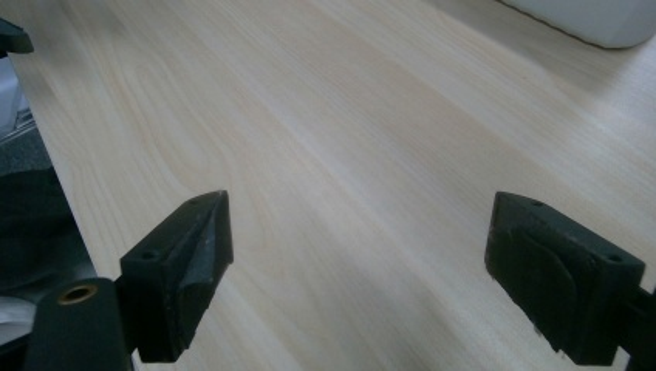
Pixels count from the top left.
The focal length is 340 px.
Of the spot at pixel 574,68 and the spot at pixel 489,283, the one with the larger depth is the spot at pixel 574,68.
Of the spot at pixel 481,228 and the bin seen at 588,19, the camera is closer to the spot at pixel 481,228.
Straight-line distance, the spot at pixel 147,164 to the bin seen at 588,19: 258 mm.
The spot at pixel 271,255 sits 146 mm from the camera.
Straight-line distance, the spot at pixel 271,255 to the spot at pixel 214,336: 38 mm.
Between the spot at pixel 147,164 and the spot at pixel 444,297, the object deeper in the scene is the spot at pixel 147,164.
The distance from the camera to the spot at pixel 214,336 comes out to 131 mm.
